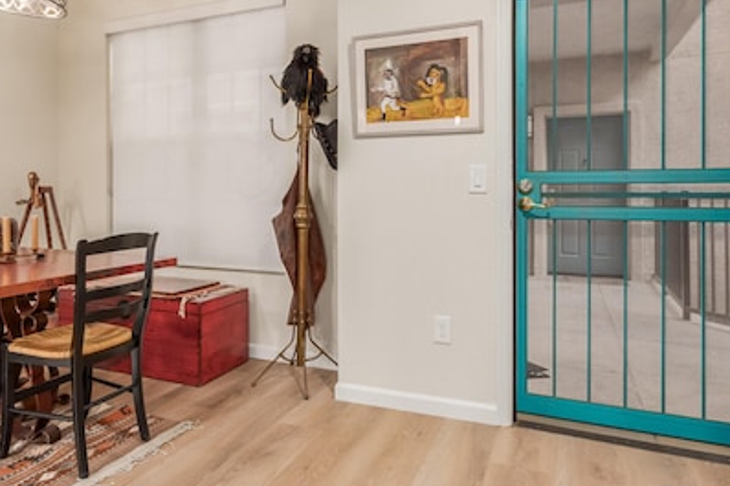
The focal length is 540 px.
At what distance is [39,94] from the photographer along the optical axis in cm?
382

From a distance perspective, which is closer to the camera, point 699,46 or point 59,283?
point 59,283

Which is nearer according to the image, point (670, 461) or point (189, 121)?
point (670, 461)

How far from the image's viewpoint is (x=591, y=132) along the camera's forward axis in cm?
253

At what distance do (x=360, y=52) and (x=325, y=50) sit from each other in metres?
0.58

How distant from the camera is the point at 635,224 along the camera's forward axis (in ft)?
8.34

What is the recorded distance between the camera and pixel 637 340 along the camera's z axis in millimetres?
2964

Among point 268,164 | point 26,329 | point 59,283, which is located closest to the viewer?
point 59,283

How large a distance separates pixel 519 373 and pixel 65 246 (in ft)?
10.9

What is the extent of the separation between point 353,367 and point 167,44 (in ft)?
8.42

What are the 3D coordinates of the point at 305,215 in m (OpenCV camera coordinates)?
(-0.34, -0.16, 2.97)

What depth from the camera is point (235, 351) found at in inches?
134

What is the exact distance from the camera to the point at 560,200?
261 cm

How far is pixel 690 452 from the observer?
8.00 ft

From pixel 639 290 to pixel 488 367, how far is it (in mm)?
751

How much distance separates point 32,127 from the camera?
3777 millimetres

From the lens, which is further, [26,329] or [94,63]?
[94,63]

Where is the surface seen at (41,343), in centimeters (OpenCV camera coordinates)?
(-130, 40, 206)

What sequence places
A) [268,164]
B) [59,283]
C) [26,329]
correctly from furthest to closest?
[268,164] > [26,329] > [59,283]

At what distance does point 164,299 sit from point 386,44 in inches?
75.5

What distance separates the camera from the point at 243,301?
3.46 m

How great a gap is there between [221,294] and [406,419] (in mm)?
1344

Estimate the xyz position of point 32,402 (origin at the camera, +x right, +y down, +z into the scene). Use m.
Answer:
(-1.54, 0.74, 2.40)
